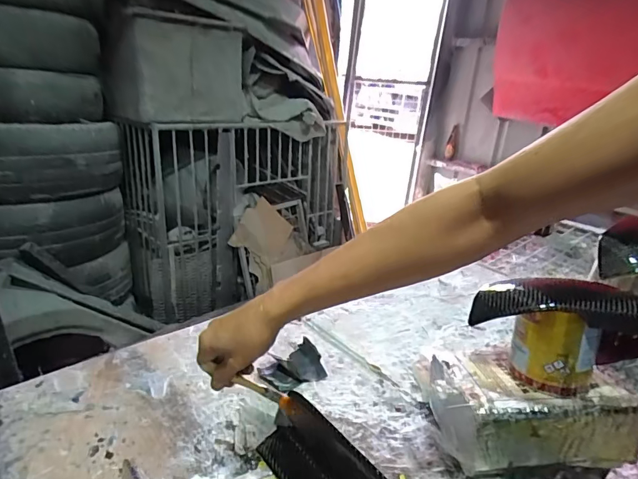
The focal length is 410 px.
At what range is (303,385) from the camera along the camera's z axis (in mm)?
731

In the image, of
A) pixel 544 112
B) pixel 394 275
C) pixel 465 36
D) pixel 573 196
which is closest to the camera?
pixel 573 196

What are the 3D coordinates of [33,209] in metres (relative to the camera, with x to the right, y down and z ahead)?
(-0.931, -0.096, 1.296)

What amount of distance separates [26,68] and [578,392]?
161.8 centimetres

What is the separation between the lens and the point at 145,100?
137.0cm

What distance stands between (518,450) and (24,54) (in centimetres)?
159.3

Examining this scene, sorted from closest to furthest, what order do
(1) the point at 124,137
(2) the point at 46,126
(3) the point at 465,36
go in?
(2) the point at 46,126, (1) the point at 124,137, (3) the point at 465,36

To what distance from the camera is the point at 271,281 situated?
1840mm

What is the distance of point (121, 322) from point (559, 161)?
1476 mm

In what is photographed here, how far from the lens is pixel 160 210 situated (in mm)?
1551

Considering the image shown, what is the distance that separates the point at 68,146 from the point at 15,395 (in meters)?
0.95

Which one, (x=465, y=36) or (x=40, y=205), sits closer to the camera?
(x=40, y=205)

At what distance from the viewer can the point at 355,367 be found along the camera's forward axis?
0.80m

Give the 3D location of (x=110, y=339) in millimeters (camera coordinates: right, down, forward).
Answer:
(-722, 346, 1389)

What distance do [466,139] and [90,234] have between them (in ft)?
7.53

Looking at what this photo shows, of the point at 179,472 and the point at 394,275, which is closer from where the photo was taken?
the point at 394,275

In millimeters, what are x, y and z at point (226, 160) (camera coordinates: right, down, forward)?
(-386, -327, 1701)

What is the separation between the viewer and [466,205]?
1.224ft

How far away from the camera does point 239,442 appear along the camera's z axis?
2.001ft

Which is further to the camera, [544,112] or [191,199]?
[544,112]

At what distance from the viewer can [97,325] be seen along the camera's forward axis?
137.2 cm

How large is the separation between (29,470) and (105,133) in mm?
1230

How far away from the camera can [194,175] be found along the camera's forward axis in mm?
1674
